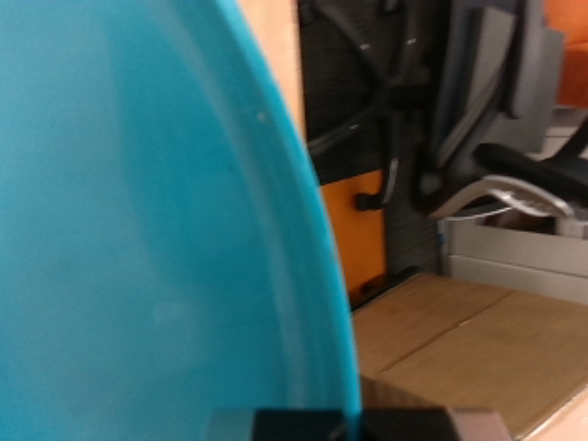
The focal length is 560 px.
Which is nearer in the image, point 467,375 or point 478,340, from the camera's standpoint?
point 467,375

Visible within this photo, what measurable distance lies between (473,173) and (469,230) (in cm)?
91.2

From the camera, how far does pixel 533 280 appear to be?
185.3 centimetres

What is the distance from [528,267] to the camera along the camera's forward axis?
1.86 metres

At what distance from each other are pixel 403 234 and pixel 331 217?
1.240 feet

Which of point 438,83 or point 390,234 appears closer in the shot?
point 438,83

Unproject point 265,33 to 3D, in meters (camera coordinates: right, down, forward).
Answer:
(-0.033, -0.161, 0.488)

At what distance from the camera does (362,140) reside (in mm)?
1706

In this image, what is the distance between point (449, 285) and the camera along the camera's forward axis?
1662 millimetres

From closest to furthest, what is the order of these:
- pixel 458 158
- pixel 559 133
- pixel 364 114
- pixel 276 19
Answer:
pixel 276 19
pixel 458 158
pixel 364 114
pixel 559 133

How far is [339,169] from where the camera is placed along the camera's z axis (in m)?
1.65

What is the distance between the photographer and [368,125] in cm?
171.1

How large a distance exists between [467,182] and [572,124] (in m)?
0.83

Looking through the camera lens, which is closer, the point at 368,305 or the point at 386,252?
the point at 368,305

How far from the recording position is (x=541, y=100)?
1.40 m

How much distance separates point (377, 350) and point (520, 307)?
404 mm

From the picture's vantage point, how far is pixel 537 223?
6.120 feet

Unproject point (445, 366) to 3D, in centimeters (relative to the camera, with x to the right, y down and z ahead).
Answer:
(31.4, 32.5, 124.7)

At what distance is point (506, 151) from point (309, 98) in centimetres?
58.5

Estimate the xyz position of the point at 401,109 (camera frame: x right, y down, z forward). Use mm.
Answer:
(262, -295, 1505)

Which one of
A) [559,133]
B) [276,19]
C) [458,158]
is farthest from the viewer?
[559,133]

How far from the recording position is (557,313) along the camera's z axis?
1407 millimetres

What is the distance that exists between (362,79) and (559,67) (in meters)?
0.52
